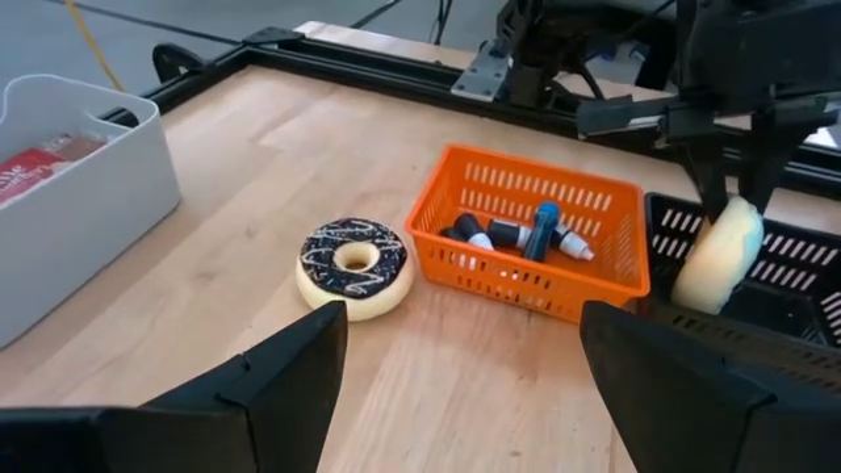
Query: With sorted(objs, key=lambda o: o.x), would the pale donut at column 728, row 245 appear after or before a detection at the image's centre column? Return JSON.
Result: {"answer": "after"}
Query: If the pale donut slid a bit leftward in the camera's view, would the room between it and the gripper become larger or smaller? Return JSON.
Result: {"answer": "smaller"}
